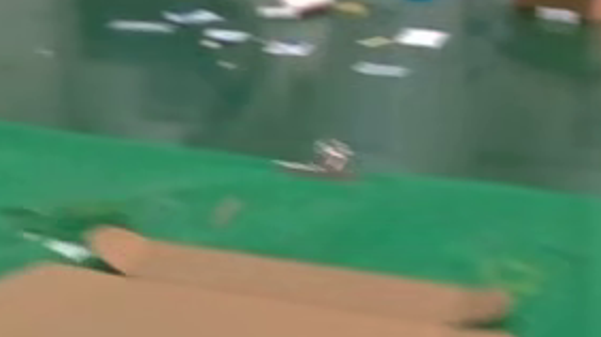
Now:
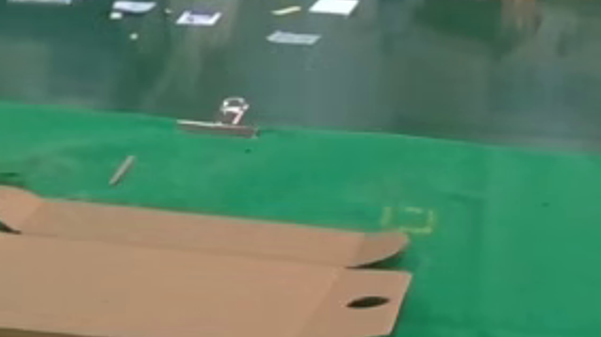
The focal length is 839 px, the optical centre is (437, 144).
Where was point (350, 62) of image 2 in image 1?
[436, 95]
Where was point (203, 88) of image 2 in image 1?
[292, 118]
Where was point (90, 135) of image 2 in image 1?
[194, 176]
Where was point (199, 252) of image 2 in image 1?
[301, 304]
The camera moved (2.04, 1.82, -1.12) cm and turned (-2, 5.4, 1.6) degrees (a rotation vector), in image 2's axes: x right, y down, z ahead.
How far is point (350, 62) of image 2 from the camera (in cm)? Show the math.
Same point in image 1: (436, 95)
Lens distortion: small
With the camera's turn undone = (436, 95) rotated by (2, -5.4, -1.6) degrees = (355, 66)
Parallax in x = 355 - 350 = 5 px, too small to triangulate
Estimated depth ≈ 313.5 cm
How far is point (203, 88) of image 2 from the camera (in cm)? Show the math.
Same point in image 1: (292, 118)
Lens distortion: small
With the camera's turn undone = (292, 118) rotated by (2, -5.4, -1.6) degrees = (208, 93)
Parallax in x = 208 - 203 = 5 px, too small to triangulate
Estimated depth ≈ 284.3 cm
